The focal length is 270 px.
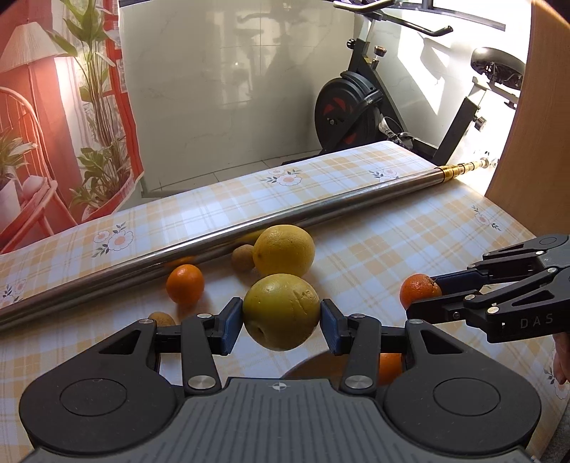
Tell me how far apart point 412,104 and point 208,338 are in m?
1.363

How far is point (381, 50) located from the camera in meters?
0.809

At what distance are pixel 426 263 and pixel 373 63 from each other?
1.003 m

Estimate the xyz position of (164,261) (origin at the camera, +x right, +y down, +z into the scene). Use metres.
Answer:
(-0.116, 0.020, 0.250)

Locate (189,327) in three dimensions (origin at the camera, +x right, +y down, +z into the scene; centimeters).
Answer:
(-3.4, 3.2, 9.2)

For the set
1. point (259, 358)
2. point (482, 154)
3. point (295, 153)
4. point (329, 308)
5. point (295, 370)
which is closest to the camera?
point (329, 308)

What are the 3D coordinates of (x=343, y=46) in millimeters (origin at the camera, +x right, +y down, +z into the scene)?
(370, -1137, 1218)

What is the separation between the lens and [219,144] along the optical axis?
1293 millimetres

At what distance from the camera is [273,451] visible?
39mm

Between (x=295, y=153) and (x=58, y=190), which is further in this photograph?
(x=295, y=153)

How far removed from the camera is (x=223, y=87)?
1120 millimetres

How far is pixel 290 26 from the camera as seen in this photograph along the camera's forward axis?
1.046m

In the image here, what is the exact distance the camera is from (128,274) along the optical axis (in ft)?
0.776

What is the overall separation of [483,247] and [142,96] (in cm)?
127.9

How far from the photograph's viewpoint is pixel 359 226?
0.326 metres

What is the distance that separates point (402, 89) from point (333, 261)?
1.228 metres

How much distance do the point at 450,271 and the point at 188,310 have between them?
0.957 ft

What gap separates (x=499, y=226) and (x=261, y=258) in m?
0.397

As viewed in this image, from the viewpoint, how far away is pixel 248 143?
1377mm

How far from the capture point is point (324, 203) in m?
0.314

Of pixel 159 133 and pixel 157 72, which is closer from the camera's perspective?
pixel 157 72

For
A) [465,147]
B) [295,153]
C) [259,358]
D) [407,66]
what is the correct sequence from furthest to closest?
[295,153] > [407,66] > [465,147] > [259,358]

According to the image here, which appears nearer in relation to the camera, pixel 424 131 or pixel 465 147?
pixel 465 147
